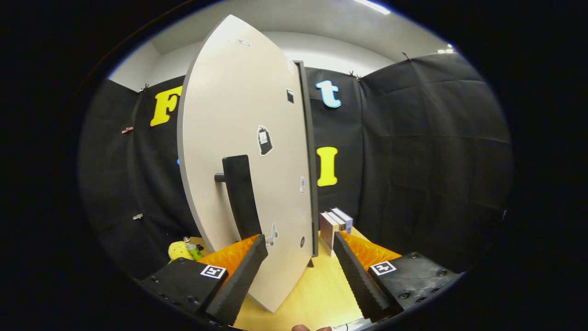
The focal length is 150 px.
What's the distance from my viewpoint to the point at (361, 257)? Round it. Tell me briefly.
Close to 8 centimeters.
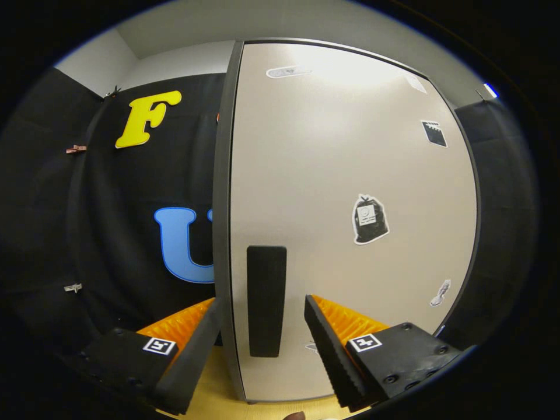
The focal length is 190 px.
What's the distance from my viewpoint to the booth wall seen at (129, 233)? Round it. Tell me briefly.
Close to 55 centimeters.
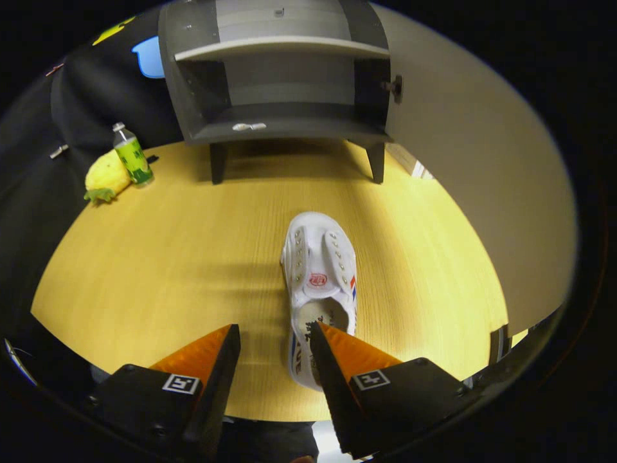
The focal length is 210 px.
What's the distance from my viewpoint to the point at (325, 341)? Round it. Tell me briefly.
Close to 12 centimeters.
